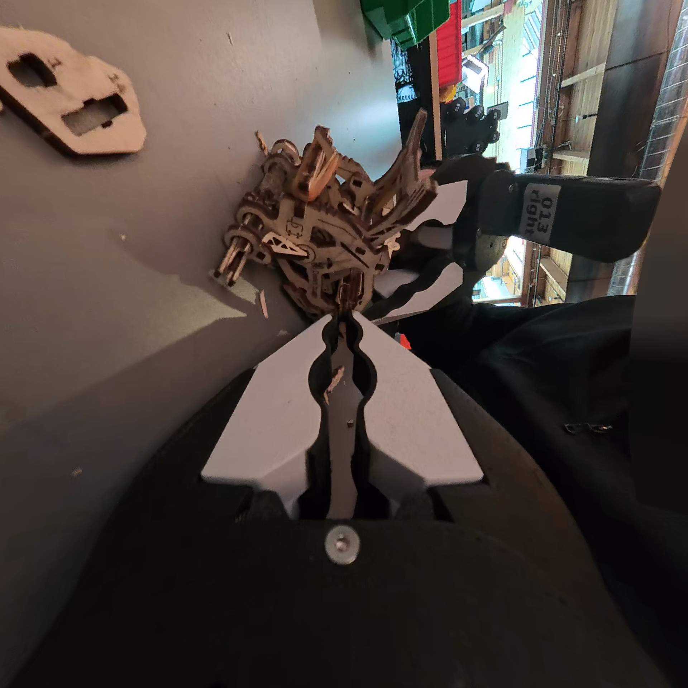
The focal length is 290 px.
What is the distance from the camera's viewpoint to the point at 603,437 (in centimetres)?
22.1

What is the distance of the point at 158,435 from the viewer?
0.260 feet

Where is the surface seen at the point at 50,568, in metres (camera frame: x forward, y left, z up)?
(0.057, 0.058, -0.044)

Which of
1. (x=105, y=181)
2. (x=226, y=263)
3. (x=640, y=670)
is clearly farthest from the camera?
(x=226, y=263)

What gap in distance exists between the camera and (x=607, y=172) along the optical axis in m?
3.15

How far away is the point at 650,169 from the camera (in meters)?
2.79

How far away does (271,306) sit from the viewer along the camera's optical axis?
13.2cm

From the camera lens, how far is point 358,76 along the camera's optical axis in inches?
12.23

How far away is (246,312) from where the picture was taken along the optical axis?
11.6 centimetres

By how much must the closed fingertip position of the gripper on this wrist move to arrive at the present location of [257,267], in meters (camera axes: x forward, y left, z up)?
(-0.027, 0.038, 0.018)

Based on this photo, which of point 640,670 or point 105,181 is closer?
point 640,670

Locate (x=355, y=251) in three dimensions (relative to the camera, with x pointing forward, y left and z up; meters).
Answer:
(0.119, -0.005, 0.038)

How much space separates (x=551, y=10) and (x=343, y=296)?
7169 millimetres

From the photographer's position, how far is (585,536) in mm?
189

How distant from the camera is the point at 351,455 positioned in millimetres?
223

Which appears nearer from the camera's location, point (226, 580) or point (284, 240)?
point (226, 580)

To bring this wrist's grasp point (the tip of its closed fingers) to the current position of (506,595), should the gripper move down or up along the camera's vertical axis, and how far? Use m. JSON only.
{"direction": "down", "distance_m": 0.053}

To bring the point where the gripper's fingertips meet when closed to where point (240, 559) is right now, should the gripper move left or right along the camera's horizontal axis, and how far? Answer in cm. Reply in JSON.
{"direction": "left", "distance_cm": 1.7}

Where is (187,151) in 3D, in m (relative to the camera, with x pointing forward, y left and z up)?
(0.093, 0.050, 0.062)

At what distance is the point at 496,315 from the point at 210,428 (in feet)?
1.37

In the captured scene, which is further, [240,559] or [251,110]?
[251,110]

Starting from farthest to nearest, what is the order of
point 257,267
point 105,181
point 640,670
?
point 257,267, point 105,181, point 640,670

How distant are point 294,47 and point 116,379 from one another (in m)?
0.21

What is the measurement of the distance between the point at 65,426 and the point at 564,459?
0.28m

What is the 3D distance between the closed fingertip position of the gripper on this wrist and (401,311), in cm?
6.1
